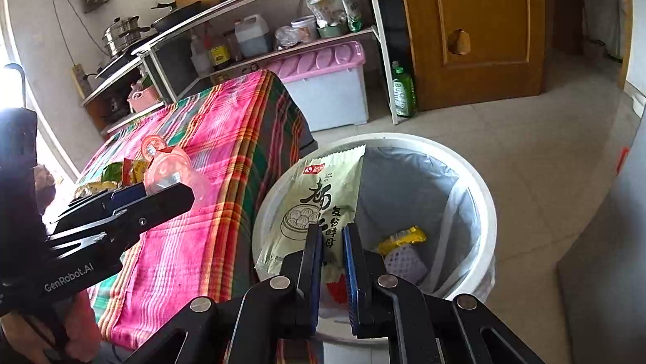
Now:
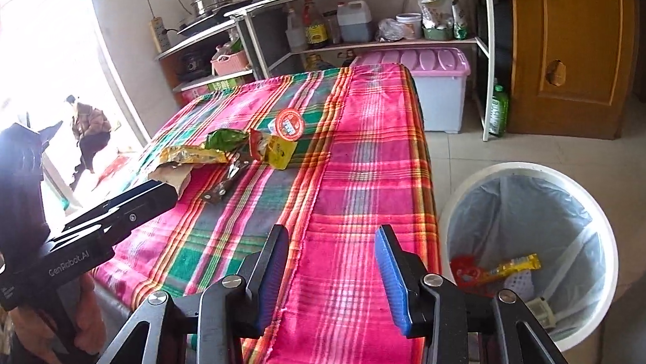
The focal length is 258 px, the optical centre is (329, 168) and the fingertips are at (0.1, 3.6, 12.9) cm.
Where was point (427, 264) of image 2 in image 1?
[215, 245]
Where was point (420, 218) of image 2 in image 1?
[220, 206]
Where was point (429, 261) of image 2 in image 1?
[215, 243]
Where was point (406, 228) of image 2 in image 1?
[207, 217]
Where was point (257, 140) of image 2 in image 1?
[129, 167]
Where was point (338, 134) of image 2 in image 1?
[188, 149]
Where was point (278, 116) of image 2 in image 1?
[143, 144]
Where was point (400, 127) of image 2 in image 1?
[234, 130]
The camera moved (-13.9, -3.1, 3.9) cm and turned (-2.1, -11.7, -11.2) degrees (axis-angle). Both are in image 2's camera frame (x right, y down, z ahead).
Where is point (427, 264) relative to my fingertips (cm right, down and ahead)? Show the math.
Match in image 1: (215, 245)
Lens distortion: too large to triangulate
Estimated depth ≈ 17.5 cm
Right of the camera ≈ 7.4 cm
Down from the camera ≈ 7.2 cm
Offset = (right, down, depth) − fingertips = (7.4, 7.2, 17.5) − (0.1, 3.6, 12.9) = (7.3, 3.6, 4.6) cm
If I closed now, would that point be between the fingertips? no
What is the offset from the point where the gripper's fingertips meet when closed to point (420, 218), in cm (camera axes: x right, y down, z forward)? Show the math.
Match in image 1: (220, 206)
Lens distortion: too large to triangulate
Estimated depth ≈ 20.9 cm
Right of the camera ≈ 7.8 cm
Down from the camera ≈ 4.3 cm
Offset = (right, down, depth) − fingertips = (7.8, 4.3, 20.9) − (0.1, 3.6, 12.9) = (7.7, 0.7, 8.0) cm
If I closed now, would that point be between the fingertips? no
